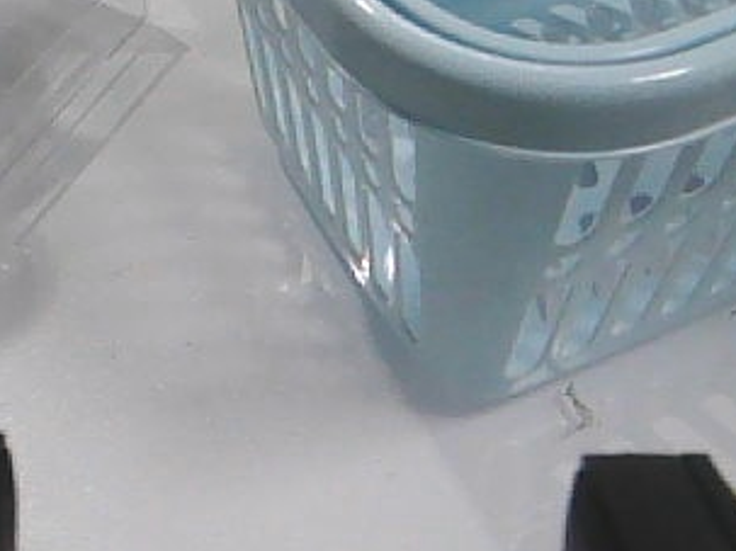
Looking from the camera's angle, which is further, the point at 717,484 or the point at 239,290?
the point at 239,290

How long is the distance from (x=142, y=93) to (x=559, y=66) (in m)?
0.286

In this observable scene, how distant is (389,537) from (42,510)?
0.363 feet

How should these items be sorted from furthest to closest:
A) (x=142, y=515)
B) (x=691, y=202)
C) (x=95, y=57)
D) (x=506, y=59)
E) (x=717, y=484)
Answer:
(x=95, y=57), (x=142, y=515), (x=691, y=202), (x=506, y=59), (x=717, y=484)

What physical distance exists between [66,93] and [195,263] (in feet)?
0.347

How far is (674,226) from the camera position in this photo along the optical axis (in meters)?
0.342

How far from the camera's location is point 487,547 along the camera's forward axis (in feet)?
1.228

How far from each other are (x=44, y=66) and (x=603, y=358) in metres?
0.260

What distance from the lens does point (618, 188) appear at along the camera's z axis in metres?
0.303

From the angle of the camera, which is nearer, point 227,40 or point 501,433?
point 501,433

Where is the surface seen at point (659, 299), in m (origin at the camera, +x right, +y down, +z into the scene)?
(0.092, 0.008, 0.382)

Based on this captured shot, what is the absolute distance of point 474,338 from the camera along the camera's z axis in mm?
356

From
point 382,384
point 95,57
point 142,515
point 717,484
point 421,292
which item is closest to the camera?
point 717,484

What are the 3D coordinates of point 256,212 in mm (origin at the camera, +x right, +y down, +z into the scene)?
(-43, -24, 451)

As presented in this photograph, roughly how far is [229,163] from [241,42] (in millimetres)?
69

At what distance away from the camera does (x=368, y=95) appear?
256mm

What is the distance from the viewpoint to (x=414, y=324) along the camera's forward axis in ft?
1.230

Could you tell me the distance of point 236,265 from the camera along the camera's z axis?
1.430 feet

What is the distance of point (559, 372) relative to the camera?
0.399 metres

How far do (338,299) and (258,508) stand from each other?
0.277ft

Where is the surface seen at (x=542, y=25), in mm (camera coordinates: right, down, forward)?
(73, -105, 502)

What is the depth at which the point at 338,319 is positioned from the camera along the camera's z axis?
16.63 inches

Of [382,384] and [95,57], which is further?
[95,57]
